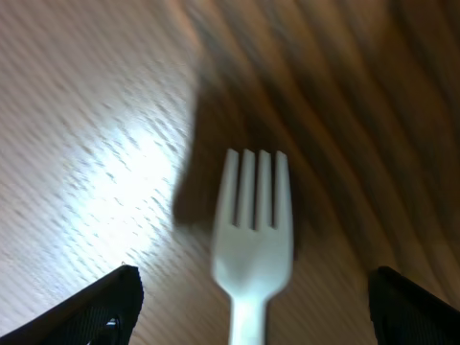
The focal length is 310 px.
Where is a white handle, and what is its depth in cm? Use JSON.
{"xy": [248, 321], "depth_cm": 11.5}
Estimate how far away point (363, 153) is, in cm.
10.2
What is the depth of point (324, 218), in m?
0.111
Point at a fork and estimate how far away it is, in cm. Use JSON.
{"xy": [252, 247], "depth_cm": 10.5}
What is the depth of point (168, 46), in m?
0.093
